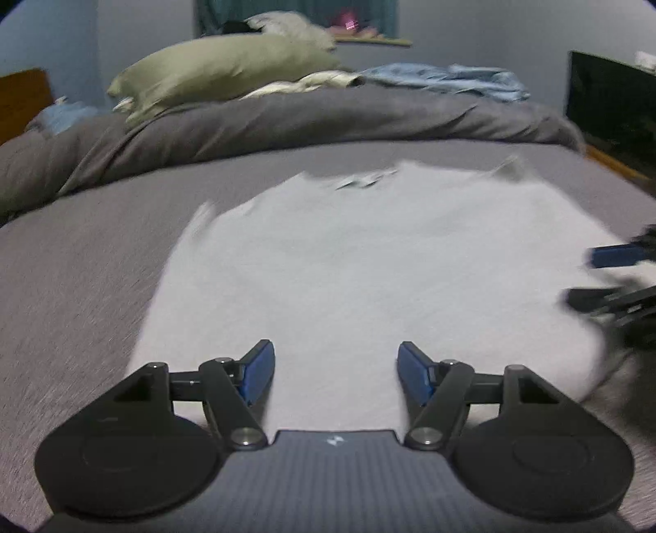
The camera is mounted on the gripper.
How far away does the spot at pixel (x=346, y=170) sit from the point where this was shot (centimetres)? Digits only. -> 48.5
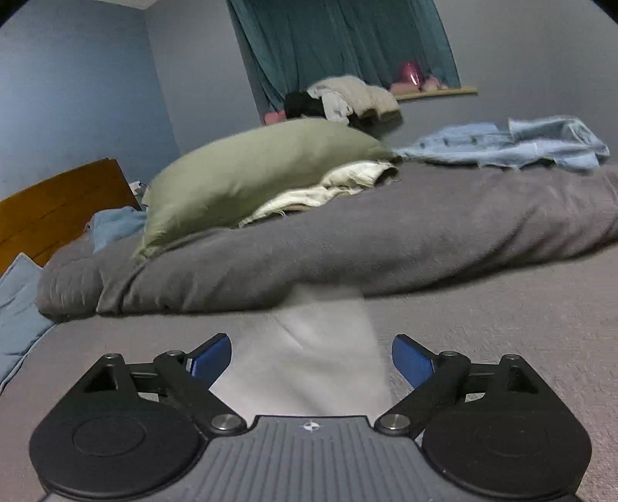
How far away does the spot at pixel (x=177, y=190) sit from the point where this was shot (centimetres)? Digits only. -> 71.2
